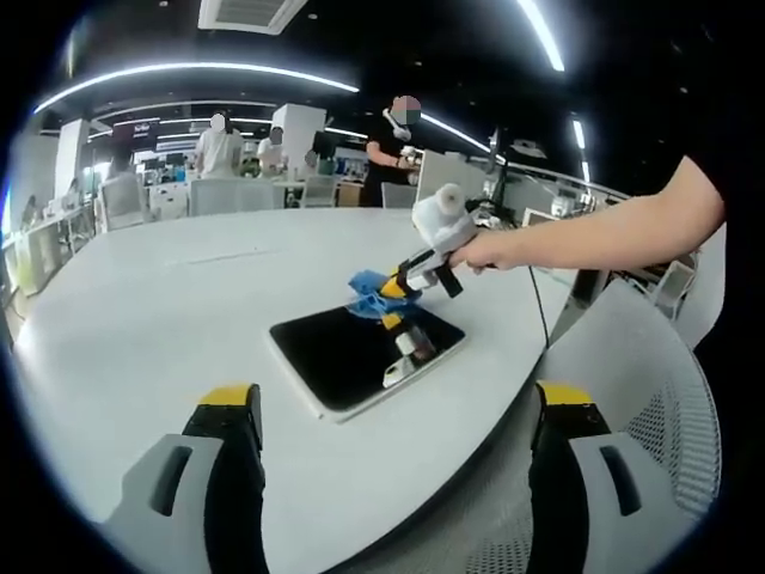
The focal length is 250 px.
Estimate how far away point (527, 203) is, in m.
4.86
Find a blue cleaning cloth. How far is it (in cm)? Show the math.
Pixel: (371, 305)
Edge pixels: (354, 290), (409, 308)
Size in pixels = √((409 − 354)² + (308 − 290)²) = 58 px
Real size ≈ 9.4 cm
Distance from the camera = focal length × real size / size in pixels = 250 × 9.4 / 58 = 40.5 cm
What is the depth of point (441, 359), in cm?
31.4
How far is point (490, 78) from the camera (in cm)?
293.3
